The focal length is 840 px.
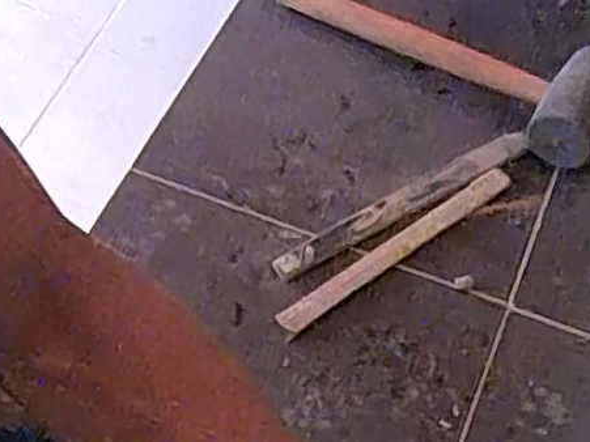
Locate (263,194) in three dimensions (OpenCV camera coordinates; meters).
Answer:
(-0.024, -0.020, 0.636)

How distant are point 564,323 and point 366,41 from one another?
0.916 ft

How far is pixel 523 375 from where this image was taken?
546 millimetres

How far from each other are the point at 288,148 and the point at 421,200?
4.53 inches

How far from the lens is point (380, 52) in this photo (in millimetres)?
689

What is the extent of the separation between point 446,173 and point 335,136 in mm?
92

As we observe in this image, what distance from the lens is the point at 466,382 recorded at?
0.546m

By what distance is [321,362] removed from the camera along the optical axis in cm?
55.6

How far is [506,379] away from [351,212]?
0.159 metres

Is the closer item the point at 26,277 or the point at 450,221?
the point at 26,277

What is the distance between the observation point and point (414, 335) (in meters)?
0.563

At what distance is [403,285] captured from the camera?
582 millimetres

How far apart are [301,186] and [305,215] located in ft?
0.088

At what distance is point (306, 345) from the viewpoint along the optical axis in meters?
0.561

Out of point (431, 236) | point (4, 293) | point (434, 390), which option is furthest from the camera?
point (431, 236)

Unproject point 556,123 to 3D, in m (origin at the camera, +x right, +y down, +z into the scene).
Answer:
(0.195, -0.073, 0.622)

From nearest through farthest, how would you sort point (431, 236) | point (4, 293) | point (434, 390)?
point (4, 293) → point (434, 390) → point (431, 236)

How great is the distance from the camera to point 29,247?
0.318 meters

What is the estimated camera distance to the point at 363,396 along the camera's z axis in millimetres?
543

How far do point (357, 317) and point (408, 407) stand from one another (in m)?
0.070

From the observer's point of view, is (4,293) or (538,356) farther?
(538,356)

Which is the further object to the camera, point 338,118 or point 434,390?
point 338,118

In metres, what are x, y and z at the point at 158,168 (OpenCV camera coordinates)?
(-0.105, -0.041, 0.654)
